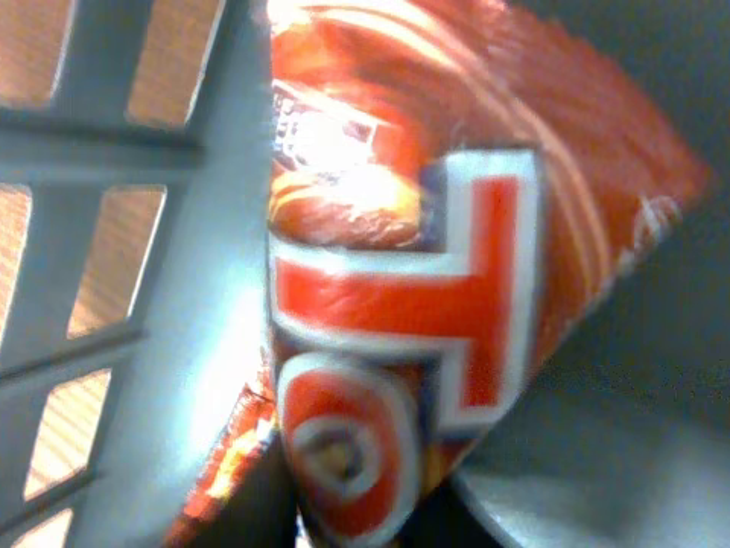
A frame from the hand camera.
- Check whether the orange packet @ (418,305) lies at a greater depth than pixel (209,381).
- no
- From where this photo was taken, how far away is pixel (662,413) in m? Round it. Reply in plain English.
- The range from the camera to pixel (662,413) is 0.08 meters.
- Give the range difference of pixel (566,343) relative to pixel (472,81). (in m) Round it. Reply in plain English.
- Pixel (566,343) is farther from the camera than pixel (472,81) by 0.03 meters.
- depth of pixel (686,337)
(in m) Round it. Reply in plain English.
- Pixel (686,337) appears at a camera distance of 0.08 meters.
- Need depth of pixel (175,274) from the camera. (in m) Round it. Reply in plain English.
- Seen from the camera, pixel (175,274) lies at a depth of 0.09 meters.
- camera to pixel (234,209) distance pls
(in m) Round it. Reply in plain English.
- The camera is separated from pixel (234,209) by 0.09 meters.
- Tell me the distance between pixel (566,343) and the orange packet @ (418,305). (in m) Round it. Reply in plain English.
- The vector from pixel (566,343) to the orange packet @ (418,305) has a length of 0.04 meters.
